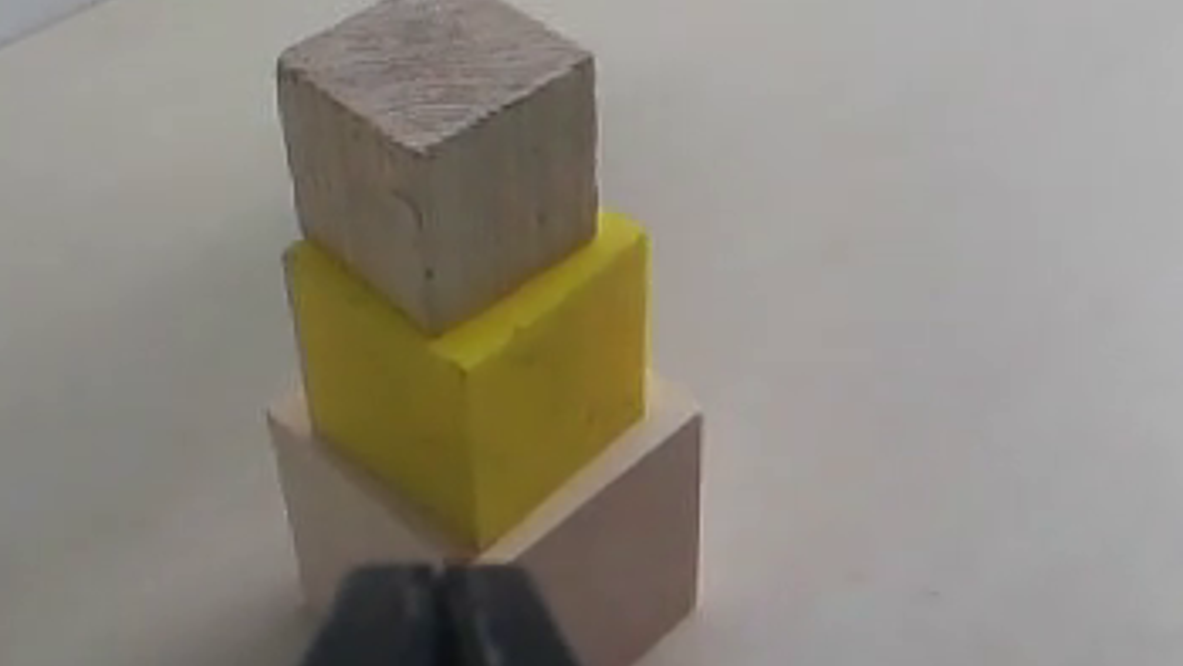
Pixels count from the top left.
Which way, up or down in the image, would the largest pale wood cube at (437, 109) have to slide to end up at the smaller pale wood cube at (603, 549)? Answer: down
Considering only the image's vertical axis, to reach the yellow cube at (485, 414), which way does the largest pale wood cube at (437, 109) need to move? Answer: down
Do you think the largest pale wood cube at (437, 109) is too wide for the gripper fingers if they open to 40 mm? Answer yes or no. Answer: yes
